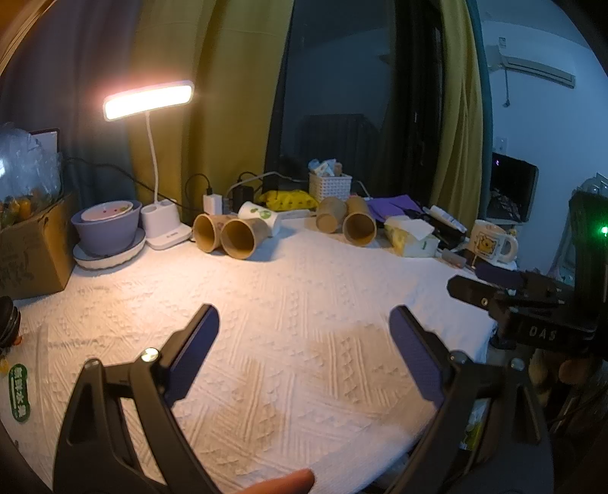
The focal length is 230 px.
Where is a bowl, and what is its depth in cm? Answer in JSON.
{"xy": [110, 235], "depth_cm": 31.5}
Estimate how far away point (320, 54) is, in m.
0.655
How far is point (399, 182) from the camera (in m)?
1.170
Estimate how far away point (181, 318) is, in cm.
25.7
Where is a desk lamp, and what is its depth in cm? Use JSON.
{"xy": [163, 227], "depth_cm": 44.1}
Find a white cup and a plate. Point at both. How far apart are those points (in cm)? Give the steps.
White cup: pixel (250, 209), depth ≈ 49.1 cm
Plate: pixel (106, 209), depth ≈ 37.0 cm
Offset in the image plane ≈ 31.4 cm
Depth offset = 49.1 − 37.0 = 12.1 cm
Distance = √(offset in the image plane² + depth offset²) = √(31.4² + 12.1²) = 33.7 cm
